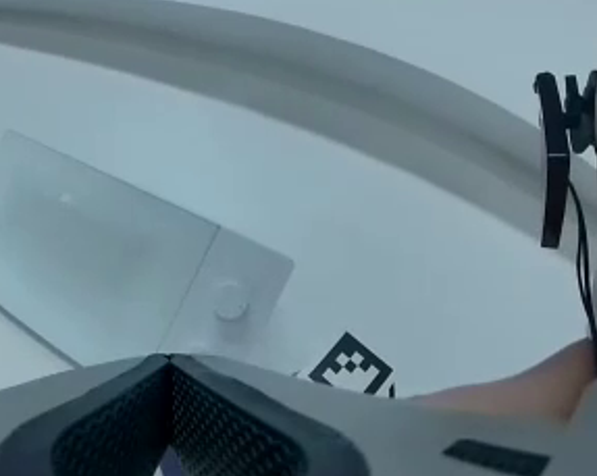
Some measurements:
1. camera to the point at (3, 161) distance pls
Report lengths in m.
0.302 m
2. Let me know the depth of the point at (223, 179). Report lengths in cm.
76.0 cm
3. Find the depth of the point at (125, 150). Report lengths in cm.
73.6 cm
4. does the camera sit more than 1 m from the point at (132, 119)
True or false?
false
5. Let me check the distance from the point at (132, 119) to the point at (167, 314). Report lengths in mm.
654 mm
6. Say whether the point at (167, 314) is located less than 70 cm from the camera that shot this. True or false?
true
